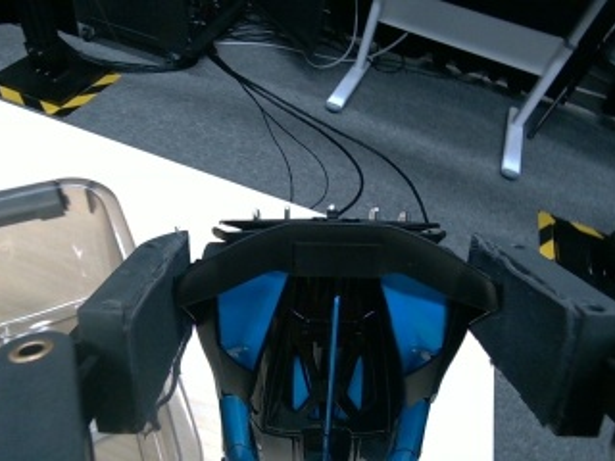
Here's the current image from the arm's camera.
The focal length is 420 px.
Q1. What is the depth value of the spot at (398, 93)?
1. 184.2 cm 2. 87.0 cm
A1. 1

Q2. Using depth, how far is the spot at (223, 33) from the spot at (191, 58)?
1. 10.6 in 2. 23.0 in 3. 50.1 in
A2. 1

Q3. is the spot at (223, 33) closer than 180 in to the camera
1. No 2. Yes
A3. 2

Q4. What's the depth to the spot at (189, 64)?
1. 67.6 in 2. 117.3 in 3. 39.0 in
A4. 1

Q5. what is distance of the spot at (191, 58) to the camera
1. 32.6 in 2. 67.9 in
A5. 2

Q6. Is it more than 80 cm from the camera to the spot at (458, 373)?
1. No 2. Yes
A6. 1

